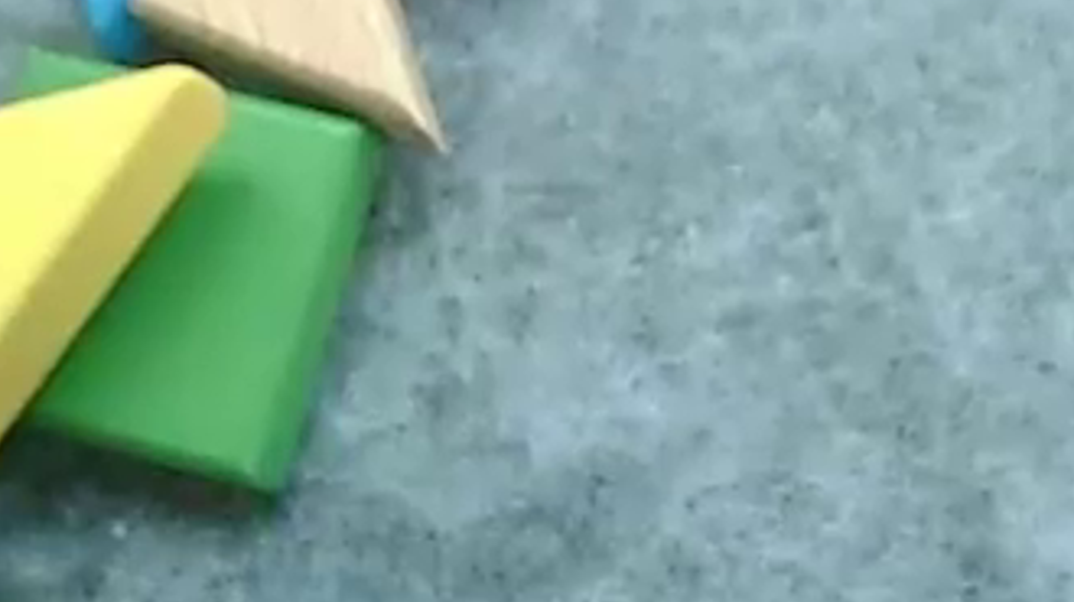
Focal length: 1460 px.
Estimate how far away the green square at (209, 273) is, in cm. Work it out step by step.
True size ≈ 3.4 cm
Endpoints: (155, 459), (260, 100)
Apparent size = √((260 − 155)² + (459 − 100)²) = 374 px
Distance from the camera = focal length × true size / apparent size = 1460 × 3.4 / 374 = 13.3 cm
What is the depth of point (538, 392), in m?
0.139
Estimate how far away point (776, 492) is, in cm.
13.6
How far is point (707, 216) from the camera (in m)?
0.140
